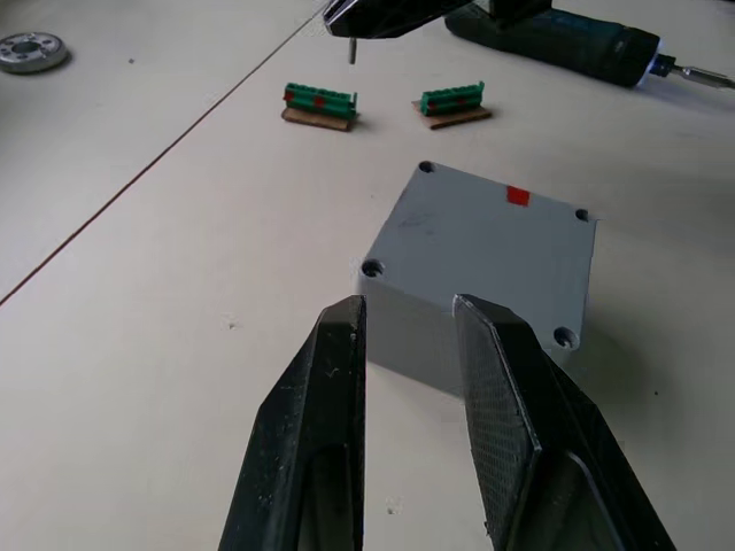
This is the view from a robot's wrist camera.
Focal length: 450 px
Query: I'd like the distance from the camera to the small grey plastic cube-like box near [482, 270]. Measure in cm. Answer in a sentence.
Result: The estimated depth of the small grey plastic cube-like box near [482, 270] from the camera is 16 cm.
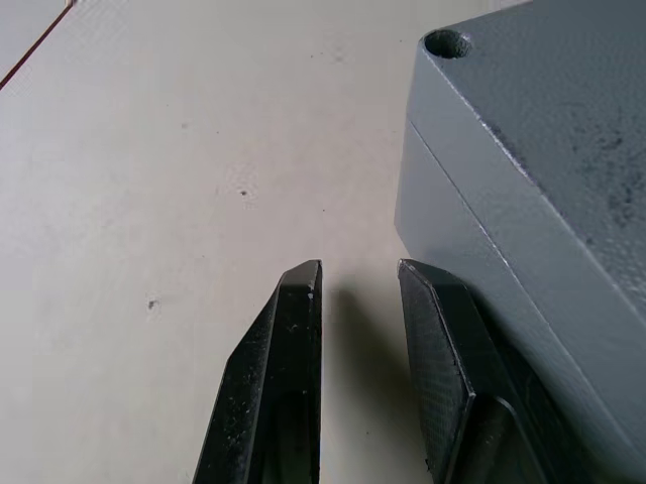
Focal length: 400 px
Query: I'd like the distance from the camera to the lid near [545, 132]. Measure in cm. Answer in a sentence.
Result: The estimated depth of the lid near [545, 132] from the camera is 6 cm.
